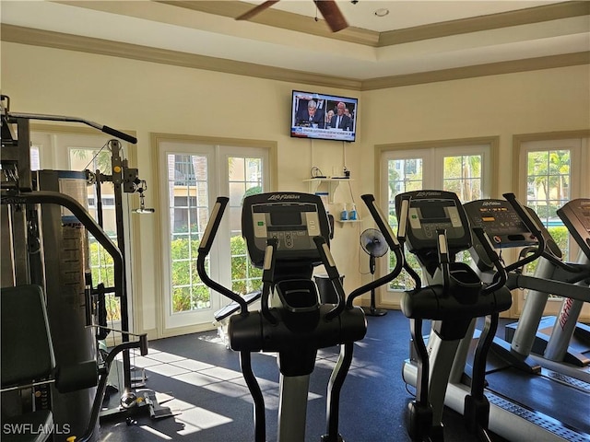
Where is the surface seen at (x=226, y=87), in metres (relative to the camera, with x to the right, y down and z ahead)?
(-0.80, -1.55, 4.71)

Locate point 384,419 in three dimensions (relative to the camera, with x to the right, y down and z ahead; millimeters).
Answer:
(614, 1357, 2775)

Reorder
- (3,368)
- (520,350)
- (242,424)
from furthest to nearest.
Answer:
1. (520,350)
2. (242,424)
3. (3,368)

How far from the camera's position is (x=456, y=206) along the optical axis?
237cm

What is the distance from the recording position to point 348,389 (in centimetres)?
323

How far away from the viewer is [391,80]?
531cm

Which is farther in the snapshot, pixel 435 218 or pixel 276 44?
pixel 276 44

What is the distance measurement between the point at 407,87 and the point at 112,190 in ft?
12.4

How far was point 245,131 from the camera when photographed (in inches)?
191

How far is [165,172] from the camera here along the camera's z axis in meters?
4.45

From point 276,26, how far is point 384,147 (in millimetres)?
2120

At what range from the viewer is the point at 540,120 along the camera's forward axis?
15.5 feet

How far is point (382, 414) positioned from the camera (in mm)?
2838

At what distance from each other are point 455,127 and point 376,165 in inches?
42.4

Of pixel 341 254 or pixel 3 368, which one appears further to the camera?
pixel 341 254

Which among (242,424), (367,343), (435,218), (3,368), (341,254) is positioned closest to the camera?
(3,368)

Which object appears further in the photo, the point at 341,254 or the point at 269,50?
the point at 341,254

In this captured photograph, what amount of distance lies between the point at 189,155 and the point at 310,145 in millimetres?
1566

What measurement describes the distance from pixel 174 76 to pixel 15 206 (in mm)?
2711

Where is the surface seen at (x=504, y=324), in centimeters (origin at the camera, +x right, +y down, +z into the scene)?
(245, 121, 474)

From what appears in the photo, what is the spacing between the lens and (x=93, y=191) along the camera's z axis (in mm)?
4184

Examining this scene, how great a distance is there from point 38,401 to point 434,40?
15.8 ft

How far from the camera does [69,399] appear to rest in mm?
2426
